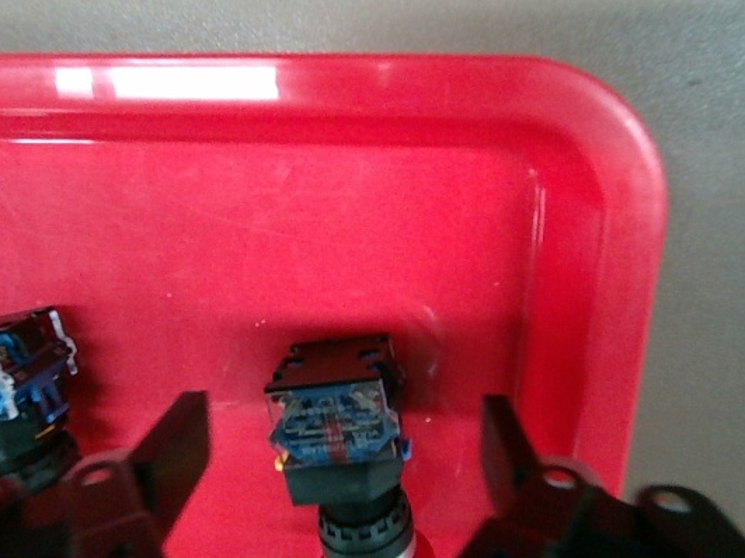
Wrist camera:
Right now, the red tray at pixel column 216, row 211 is 7.7 centimetres from the gripper tips.
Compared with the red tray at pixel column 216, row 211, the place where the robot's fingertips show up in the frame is lower.
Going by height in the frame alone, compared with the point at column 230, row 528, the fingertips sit higher.
